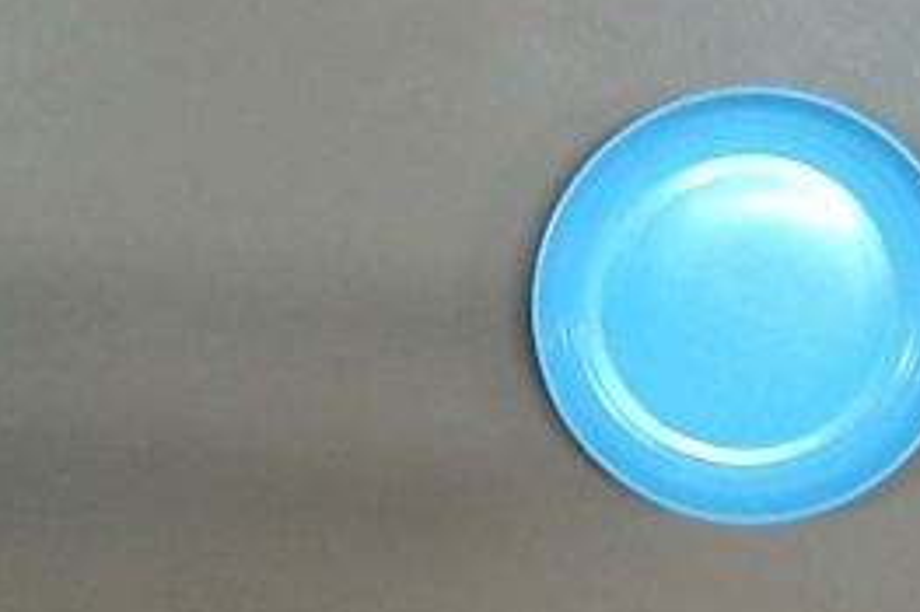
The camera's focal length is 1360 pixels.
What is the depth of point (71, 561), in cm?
66.5
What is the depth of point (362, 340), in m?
0.646
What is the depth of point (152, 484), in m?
0.659
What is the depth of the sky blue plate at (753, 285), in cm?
62.2
